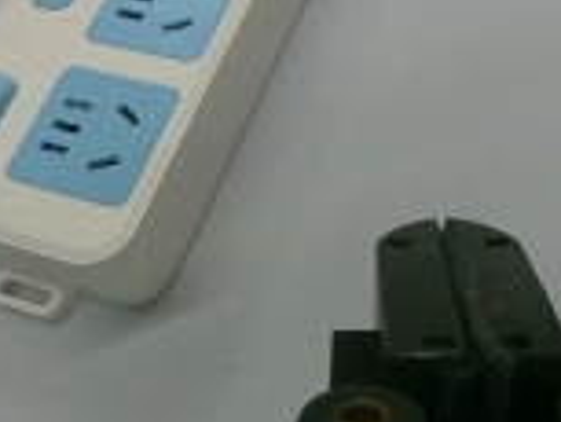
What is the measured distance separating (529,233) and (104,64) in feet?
0.378

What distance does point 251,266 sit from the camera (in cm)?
20.5

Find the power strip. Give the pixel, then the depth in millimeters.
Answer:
[130, 27], 212 millimeters

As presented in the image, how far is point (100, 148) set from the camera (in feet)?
0.645

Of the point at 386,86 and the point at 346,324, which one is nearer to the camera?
the point at 346,324

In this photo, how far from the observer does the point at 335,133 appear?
8.60 inches

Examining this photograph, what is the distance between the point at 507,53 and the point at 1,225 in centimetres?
13.8

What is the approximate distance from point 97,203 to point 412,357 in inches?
5.01

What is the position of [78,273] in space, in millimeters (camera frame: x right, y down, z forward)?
(-46, 14, 190)

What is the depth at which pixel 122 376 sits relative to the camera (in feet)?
0.655

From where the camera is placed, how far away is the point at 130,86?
0.203 metres

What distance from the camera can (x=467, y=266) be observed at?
0.299ft

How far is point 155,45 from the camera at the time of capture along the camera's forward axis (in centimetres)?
20.7

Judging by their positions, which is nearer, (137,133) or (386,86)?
(137,133)

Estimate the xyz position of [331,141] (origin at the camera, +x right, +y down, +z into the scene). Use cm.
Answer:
(1.5, -1.9, 21.7)

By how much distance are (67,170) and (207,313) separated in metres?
0.048

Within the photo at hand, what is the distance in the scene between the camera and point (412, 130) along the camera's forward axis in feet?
0.700
